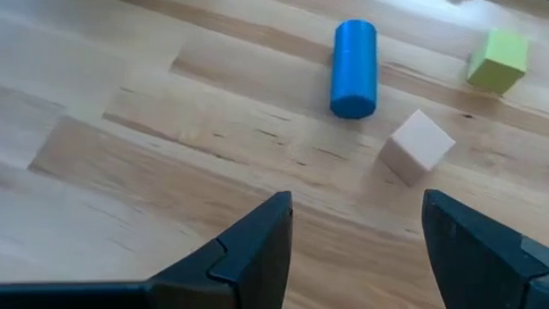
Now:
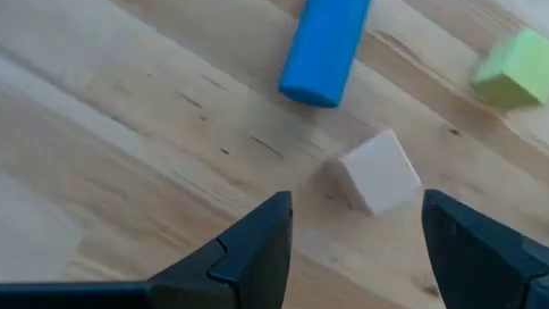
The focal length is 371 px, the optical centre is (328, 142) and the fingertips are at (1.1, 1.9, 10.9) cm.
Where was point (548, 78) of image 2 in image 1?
[521, 54]
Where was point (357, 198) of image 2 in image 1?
[412, 163]
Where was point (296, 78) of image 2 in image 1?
[341, 92]
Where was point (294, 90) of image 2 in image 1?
[341, 101]
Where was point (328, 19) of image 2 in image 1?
[352, 51]
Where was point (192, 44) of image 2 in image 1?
[261, 97]
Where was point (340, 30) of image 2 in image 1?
[363, 55]
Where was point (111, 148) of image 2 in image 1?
[218, 177]
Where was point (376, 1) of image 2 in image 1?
[379, 41]
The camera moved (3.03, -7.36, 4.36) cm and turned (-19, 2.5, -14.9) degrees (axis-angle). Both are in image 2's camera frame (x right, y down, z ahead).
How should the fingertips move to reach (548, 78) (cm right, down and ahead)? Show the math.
Match in image 1: (521, 54)
Lens distortion: small
With the camera's turn undone = (521, 54) rotated by (19, -2.5, 14.9) degrees = (557, -27)
Disparity in y = -27 - 78 = -105 px
Pixels from centre = -27 - 142 = -169 px
Depth = (focal length · move down - pixels from centre · move ahead) / disparity = (371 · (-7.36) - (-169) · 4.36) / (-105) = (-2730.56 - (-736.84)) / (-105) = -1993.72 / (-105) = 19.0 cm
Right of the camera = (x - centre x) · depth / focal length = (548 - 328) · 19.0 / 371 = 11.3 cm
Down from the camera = (y - centre y) · depth / focal length = (78 - 142) · 19.0 / 371 = -3.3 cm
From the fingertips = (right, down, depth) - fingertips = (11.3, -3.3, 19.0) - (1.1, 1.9, 10.9) = (10.2, -5.2, 8.1) cm
Between the fingers? no
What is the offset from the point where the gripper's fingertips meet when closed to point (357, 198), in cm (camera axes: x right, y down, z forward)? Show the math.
Match in image 1: (412, 163)
Lens distortion: small
With the camera's turn undone = (412, 163) rotated by (19, -2.5, 14.9) degrees = (405, 59)
Disparity in y = 59 - 198 = -139 px
Pixels from centre = 59 - 142 = -83 px
Depth = (focal length · move down - pixels from centre · move ahead) / disparity = (371 · (-7.36) - (-83) · 4.36) / (-139) = (-2730.56 - (-361.88)) / (-139) = -2368.68 / (-139) = 17.0 cm
Right of the camera = (x - centre x) · depth / focal length = (357 - 328) · 17.0 / 371 = 1.3 cm
Down from the camera = (y - centre y) · depth / focal length = (198 - 142) · 17.0 / 371 = 2.6 cm
From the fingertips = (right, down, depth) - fingertips = (1.3, 2.6, 17.0) - (1.1, 1.9, 10.9) = (0.2, 0.7, 6.1) cm
Between the fingers? no
